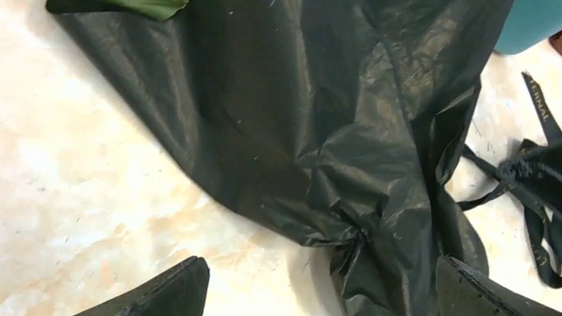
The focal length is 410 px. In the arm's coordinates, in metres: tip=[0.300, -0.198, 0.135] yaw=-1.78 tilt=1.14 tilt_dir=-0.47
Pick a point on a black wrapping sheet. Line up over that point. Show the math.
Black wrapping sheet: pixel (300, 89)
Where the gripper would land: (221, 279)
Gap right in the picture ≈ 0.013 m
Gap up in the picture ≈ 0.096 m
Picture right, in the arm's axes = (cos(yaw), sin(yaw)) = (cos(-1.78), sin(-1.78)) = (-0.208, -0.978)
Picture up, in the arm's axes = (-sin(yaw), cos(yaw)) = (0.978, -0.208)
Move = gap right · picture right + gap up · picture up = 0.013 · (-0.208, -0.978) + 0.096 · (0.978, -0.208) = (0.091, -0.033) m
Goal = tip + move = (0.300, -0.198) + (0.091, -0.033) = (0.391, -0.231) m
Length of the move = √(0.091² + (-0.033)²) = 0.097 m
Lined up before the move (within 0.02 m)? 0.097 ≥ 0.02, so no
